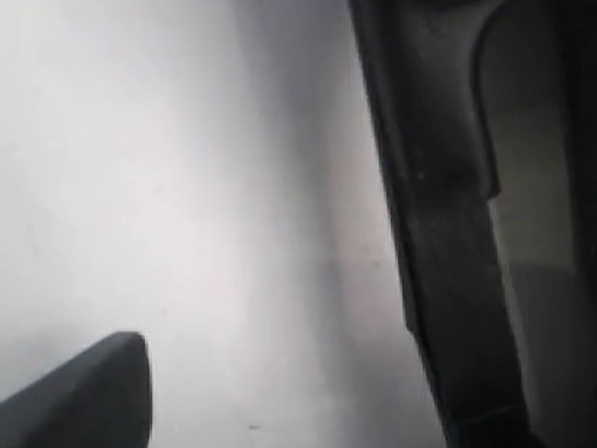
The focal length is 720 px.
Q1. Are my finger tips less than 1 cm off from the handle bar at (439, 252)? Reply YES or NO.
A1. NO

